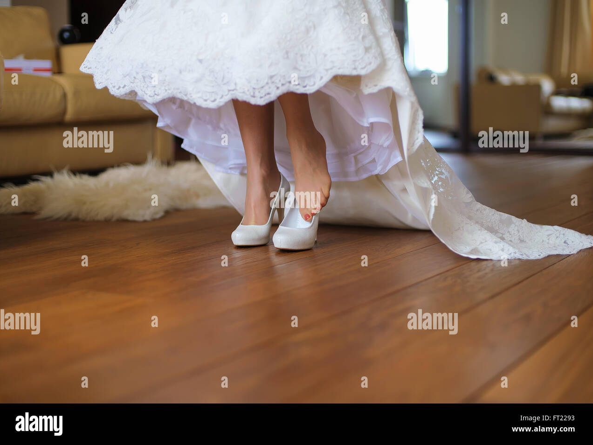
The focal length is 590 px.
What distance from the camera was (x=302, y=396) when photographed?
596mm

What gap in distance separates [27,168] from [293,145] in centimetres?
155

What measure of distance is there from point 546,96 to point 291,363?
4.06 m

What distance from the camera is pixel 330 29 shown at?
1.04m

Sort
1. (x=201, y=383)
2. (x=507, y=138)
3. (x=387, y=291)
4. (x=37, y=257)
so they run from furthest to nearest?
(x=507, y=138) > (x=37, y=257) > (x=387, y=291) > (x=201, y=383)

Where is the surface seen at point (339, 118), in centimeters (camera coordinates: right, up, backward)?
(10, 25, -143)

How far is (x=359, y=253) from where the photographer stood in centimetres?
124

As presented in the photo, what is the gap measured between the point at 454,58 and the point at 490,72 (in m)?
2.65

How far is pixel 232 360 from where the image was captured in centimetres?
69

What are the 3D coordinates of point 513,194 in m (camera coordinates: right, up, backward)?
(0.79, 0.10, -2.18)

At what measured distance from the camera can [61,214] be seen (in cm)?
177

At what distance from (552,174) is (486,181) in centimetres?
43

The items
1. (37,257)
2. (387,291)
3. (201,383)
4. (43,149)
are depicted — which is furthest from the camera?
(43,149)

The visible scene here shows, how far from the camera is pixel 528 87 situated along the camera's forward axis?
14.5 feet

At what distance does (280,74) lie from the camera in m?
1.03

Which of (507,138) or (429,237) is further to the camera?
(507,138)

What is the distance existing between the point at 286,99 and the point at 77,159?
1639mm

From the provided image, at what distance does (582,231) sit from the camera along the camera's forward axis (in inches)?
55.9

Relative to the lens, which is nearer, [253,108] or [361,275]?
[361,275]

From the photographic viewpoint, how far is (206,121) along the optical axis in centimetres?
152

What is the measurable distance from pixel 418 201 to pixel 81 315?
28.8 inches

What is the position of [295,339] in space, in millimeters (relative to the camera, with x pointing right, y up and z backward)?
(-1, -147, -747)

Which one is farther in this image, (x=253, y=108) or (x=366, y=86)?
(x=253, y=108)
